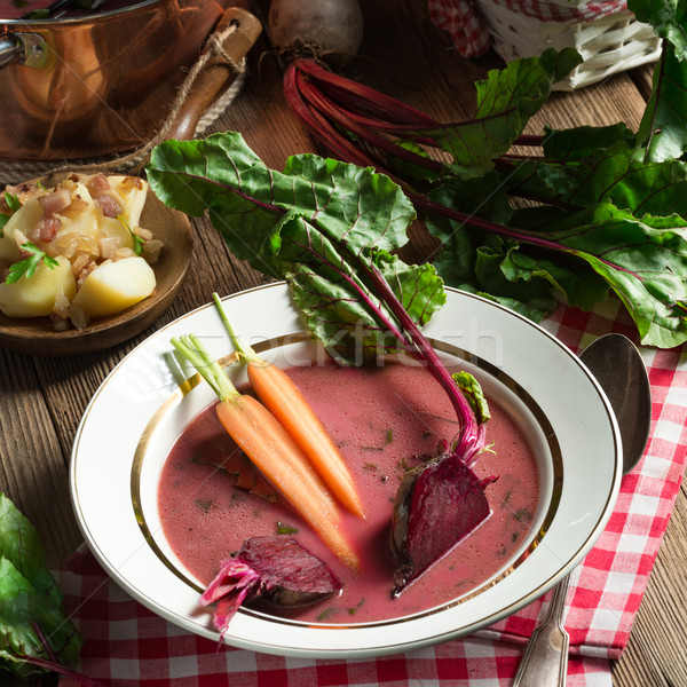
From the camera, how far is the cooked beetroot at pixel x=268, y=577?
Answer:
18 inches.
i need the depth for the baby carrot at pixel x=270, y=449
Answer:
20 inches.
For this image, determine the depth of the boiled potato at pixel x=115, y=286.
Answer:
22 inches.
Estimate the distance from the camera to the pink beet soup at pixel x=378, y=467.
Answer:
20 inches.
At what distance from the camera does point x=516, y=84 appear?
Answer:
23 inches.
What distance is point x=686, y=286 from the camera at?
Answer:
21 inches.
